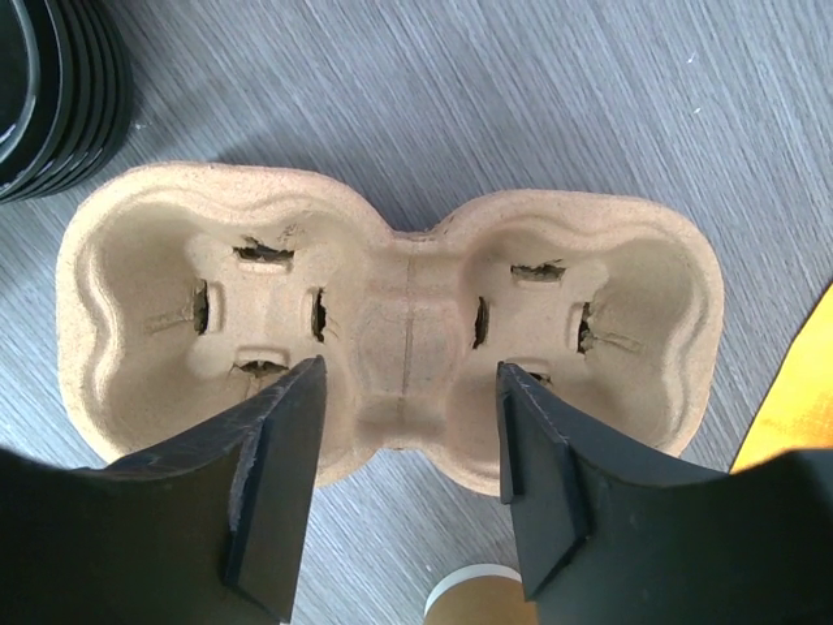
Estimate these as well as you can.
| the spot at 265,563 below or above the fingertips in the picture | below |
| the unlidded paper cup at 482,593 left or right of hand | right |
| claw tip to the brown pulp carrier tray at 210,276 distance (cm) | 9.2 |
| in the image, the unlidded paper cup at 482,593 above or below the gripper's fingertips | below |
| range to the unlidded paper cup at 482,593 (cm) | 25.5 |
